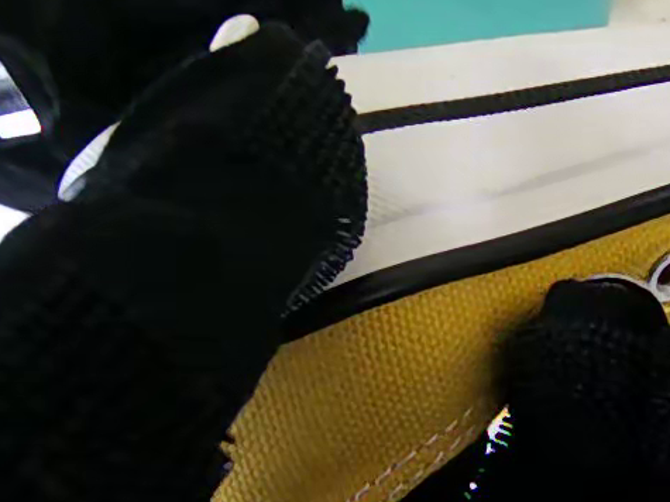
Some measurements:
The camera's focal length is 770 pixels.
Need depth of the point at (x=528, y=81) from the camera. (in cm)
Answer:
11.7 cm.
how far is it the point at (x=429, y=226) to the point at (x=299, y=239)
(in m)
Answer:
0.037 m.
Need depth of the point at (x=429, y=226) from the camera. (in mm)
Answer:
108 mm.
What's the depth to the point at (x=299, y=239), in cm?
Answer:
7.5 cm.
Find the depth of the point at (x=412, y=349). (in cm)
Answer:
10.5 cm.
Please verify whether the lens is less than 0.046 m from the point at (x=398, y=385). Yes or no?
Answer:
No.
